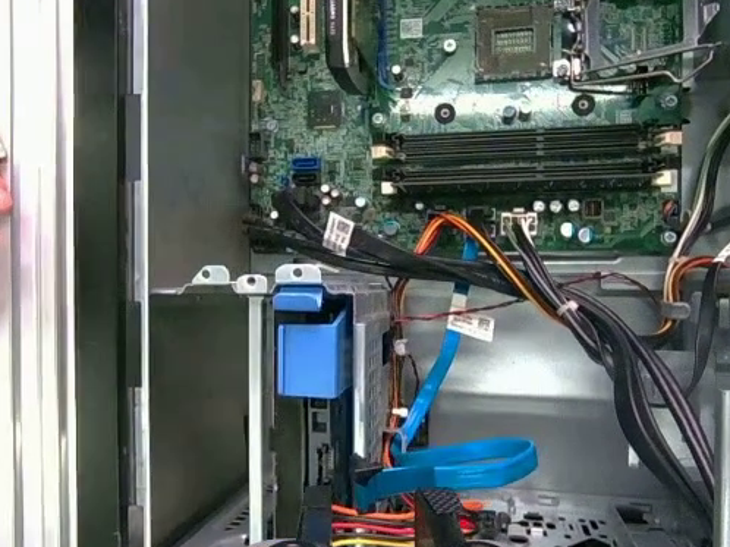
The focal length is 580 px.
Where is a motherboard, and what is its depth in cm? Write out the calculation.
Pixel: (481, 75)
Edges: (251, 91), (685, 91)
Span in the image = 685 − 251 = 434 px
True span ≈ 24.5 cm
Distance from the camera = focal length × true span ÷ span in the image = 580 × 24.5 ÷ 434 = 32.7 cm
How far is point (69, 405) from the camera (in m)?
0.426
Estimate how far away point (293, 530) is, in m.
0.218
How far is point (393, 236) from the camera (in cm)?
34.2
